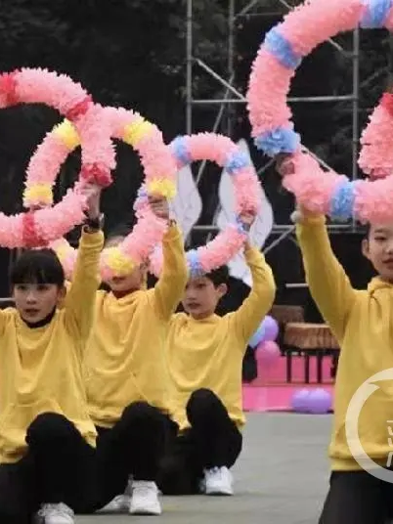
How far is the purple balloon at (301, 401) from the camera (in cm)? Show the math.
Edge pixels: (303, 387), (303, 412)
Actual span ≈ 24.5 cm
Apparent span = 412 − 387 = 25 px
Focal length ≈ 2300 px
Depth = focal length × actual span ÷ apparent span = 2300 × 24.5 ÷ 25 = 2254.0 cm
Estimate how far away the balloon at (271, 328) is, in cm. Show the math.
Edge pixels: (269, 314), (269, 341)
Actual span ≈ 30.2 cm
Apparent span = 341 − 314 = 27 px
Depth = focal length × actual span ÷ apparent span = 2300 × 30.2 ÷ 27 = 2572.6 cm
